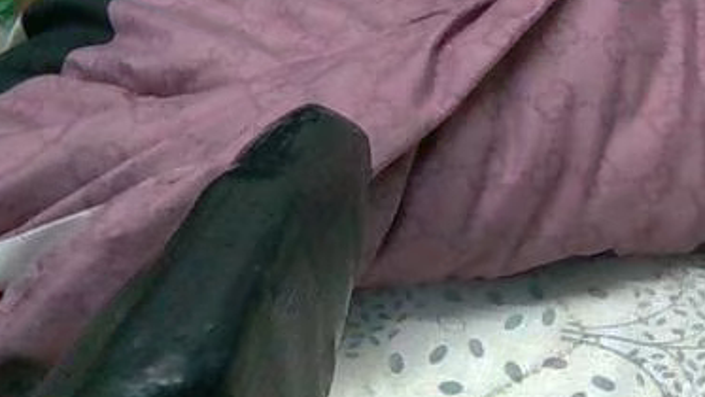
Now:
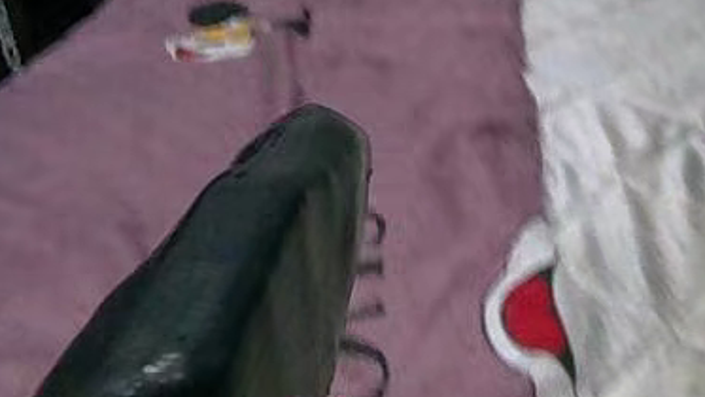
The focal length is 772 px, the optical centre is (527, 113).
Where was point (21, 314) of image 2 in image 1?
[363, 3]
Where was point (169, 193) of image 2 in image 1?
out of view
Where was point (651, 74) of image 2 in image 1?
out of view
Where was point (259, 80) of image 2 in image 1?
out of view
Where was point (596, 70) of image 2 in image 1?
out of view
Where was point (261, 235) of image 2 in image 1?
on the gripper
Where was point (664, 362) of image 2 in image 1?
out of view
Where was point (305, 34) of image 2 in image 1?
out of view
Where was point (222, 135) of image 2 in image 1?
out of view
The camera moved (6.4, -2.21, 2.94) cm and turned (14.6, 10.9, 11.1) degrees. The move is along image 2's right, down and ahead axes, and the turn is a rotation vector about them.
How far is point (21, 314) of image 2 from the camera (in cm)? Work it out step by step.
Match in image 1: (363, 3)
Lens distortion: small
Corrected for the turn = (363, 3) rotated by (-14.6, -10.9, -11.1) degrees = (201, 250)
Parallax in x = 201 - 21 = 180 px
Pixels from centre = 201 - 527 = -326 px
Depth = (focal length * move right - pixels from centre * move ahead) / parallax = (772 * 6.4 - (-326) * 2.94) / 180 = (4940.8 - (-958.44)) / 180 = 5899.24 / 180 = 32.8 cm
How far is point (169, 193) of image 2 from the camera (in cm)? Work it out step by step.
Match in image 1: out of view, so can't triangulate
Depth by eye: about 43.4 cm
